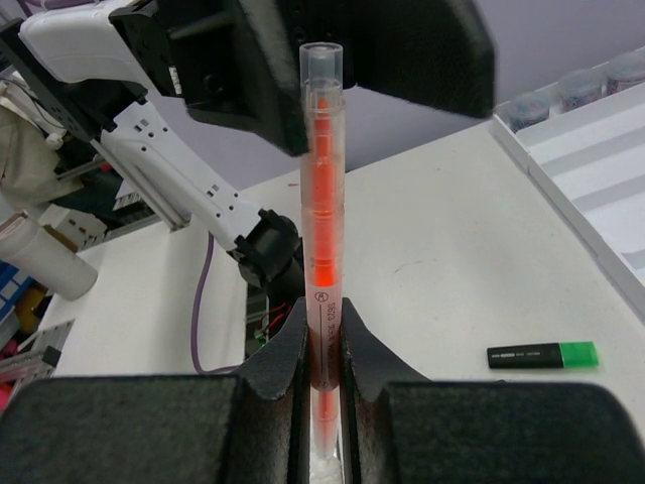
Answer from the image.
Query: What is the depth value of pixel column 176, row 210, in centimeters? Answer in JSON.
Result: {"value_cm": 81.7}
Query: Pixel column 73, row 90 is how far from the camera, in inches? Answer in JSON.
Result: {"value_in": 15.3}
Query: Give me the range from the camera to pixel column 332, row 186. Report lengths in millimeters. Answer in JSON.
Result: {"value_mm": 103}
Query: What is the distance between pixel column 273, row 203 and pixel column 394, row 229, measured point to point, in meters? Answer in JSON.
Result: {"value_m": 0.259}
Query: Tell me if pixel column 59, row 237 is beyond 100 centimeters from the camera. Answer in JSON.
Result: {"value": true}
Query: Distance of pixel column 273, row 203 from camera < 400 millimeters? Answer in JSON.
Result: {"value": false}
